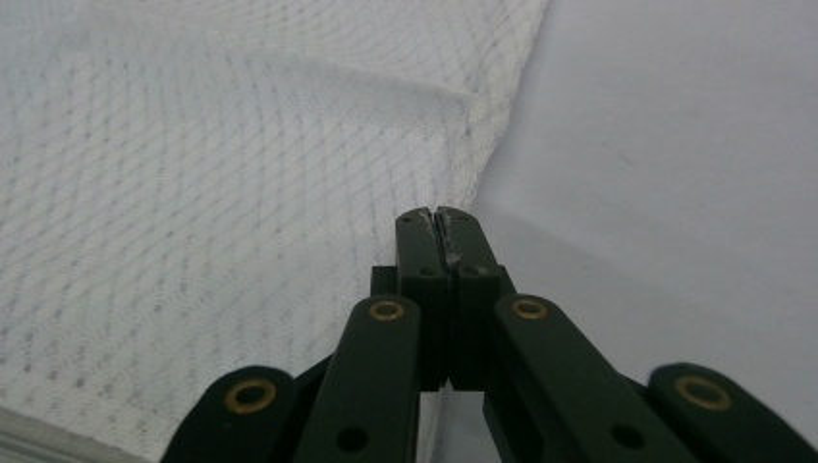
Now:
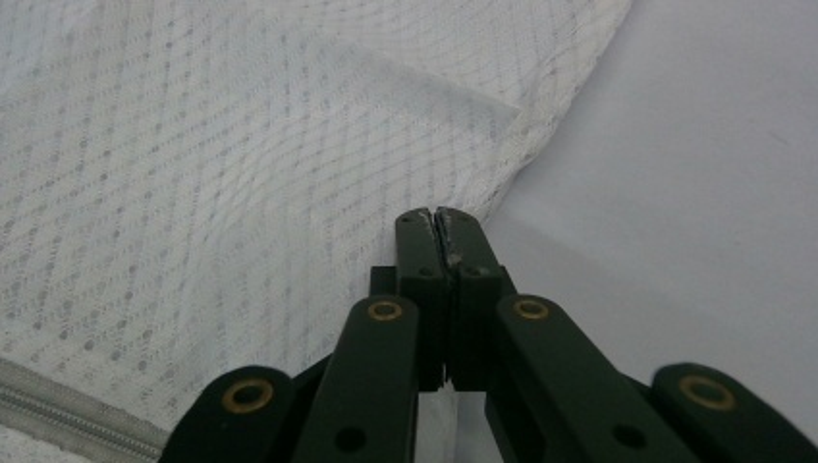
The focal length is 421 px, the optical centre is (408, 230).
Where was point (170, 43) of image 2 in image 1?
[66, 95]
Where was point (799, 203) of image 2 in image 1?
[643, 225]
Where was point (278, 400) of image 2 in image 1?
on the gripper
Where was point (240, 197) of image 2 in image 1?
[124, 247]
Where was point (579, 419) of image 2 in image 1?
on the gripper
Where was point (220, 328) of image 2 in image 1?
[97, 381]
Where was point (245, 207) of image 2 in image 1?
[129, 257]
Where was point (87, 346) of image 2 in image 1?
out of view
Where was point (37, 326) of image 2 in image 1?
out of view
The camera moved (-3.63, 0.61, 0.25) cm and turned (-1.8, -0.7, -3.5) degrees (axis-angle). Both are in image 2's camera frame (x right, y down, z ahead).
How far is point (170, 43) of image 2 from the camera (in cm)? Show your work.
Same point in image 1: (66, 95)
Lens distortion: small
Without the rotation = (66, 95) rotated by (1.8, 0.7, 3.5) degrees = (80, 61)
Disparity in x = 80 − 170 = -90 px
Pixels from centre = 80 − 408 = -328 px
Depth = (focal length × move right − pixels from centre × move ahead) ÷ disparity = (421 × (-3.63) − (-328) × 0.25) ÷ (-90) = (-1528.23 − (-82)) ÷ (-90) = -1446.23 ÷ (-90) = 16.1 cm
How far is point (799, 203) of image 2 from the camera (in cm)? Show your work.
Same point in image 1: (643, 225)
Lens distortion: small
Without the rotation = (643, 225) rotated by (1.8, 0.7, 3.5) degrees = (650, 226)
Disparity in x = 650 − 799 = -149 px
Pixels from centre = 650 − 408 = 242 px
Depth = (focal length × move right − pixels from centre × move ahead) ÷ disparity = (421 × (-3.63) − 242 × 0.25) ÷ (-149) = (-1528.23 − 60.5) ÷ (-149) = -1588.73 ÷ (-149) = 10.7 cm
